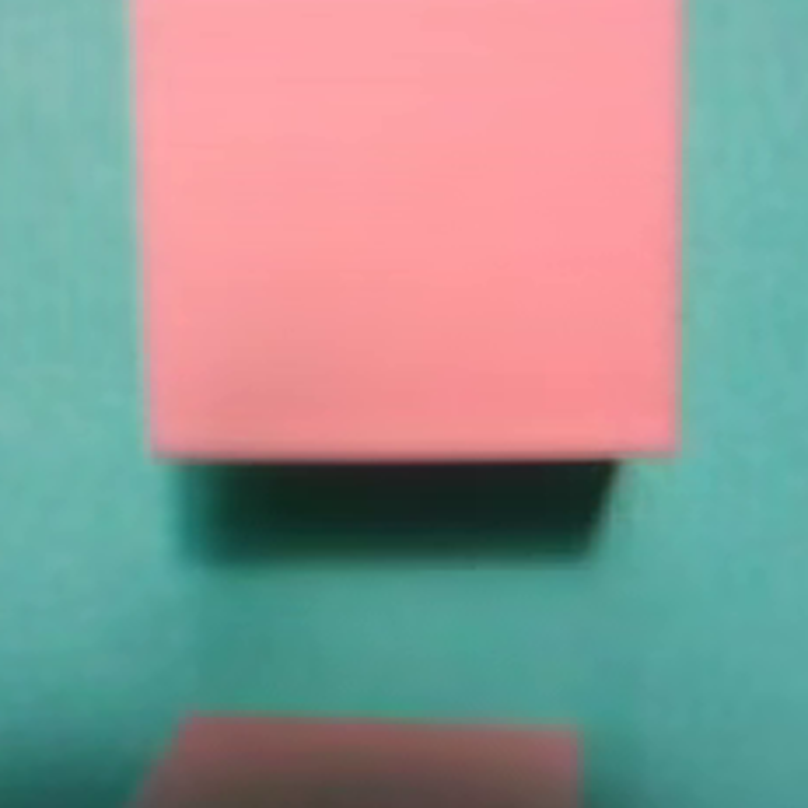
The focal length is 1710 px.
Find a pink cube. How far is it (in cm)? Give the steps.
Position in the image: (410, 113)
Opposite edges: (140, 194), (675, 181)
Span in pixels = √((675 - 140)² + (194 - 181)²) = 535 px
Real span ≈ 3.0 cm
Distance = focal length × real span / span in pixels = 1710 × 3.0 / 535 = 9.6 cm
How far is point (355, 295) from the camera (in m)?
0.10
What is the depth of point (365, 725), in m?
0.13
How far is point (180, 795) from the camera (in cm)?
11.8
